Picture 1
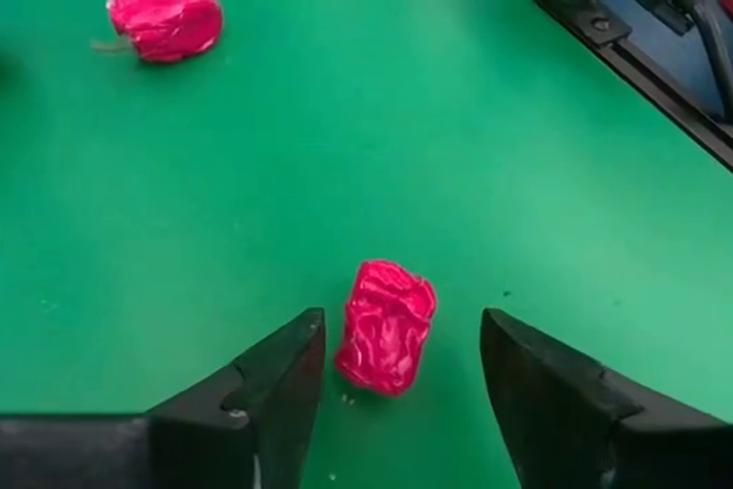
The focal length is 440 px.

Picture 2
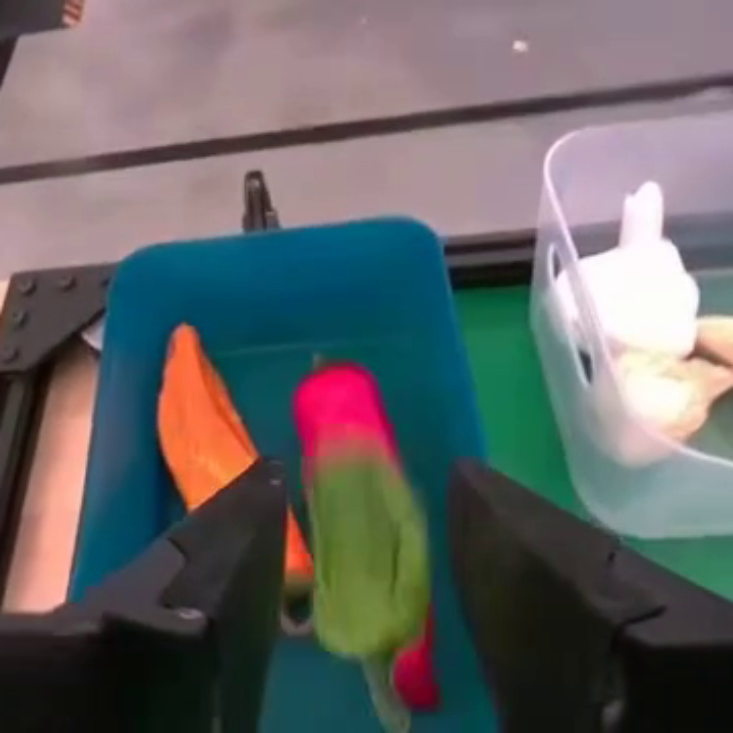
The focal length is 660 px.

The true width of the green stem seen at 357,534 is 0.03 m.
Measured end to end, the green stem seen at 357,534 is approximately 0.06 m.
